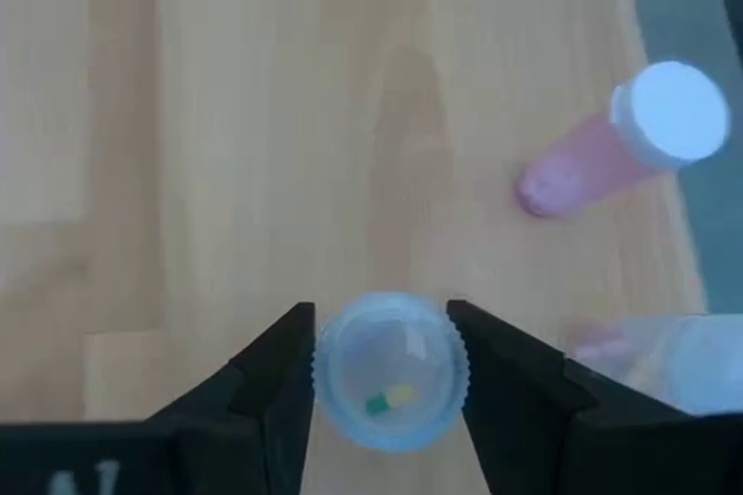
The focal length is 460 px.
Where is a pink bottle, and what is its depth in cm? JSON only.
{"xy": [623, 140], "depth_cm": 12.0}
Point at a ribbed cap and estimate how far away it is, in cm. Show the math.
Location: (332, 367)
Edges: (391, 292), (391, 452)
Size in pixels = 452 - 292 = 160 px
Actual size ~ 3.1 cm
Distance = focal length * actual size / size in pixels = 460 * 3.1 / 160 = 8.9 cm
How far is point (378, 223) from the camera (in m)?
0.157
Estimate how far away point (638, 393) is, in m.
0.065
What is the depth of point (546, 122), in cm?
17.2
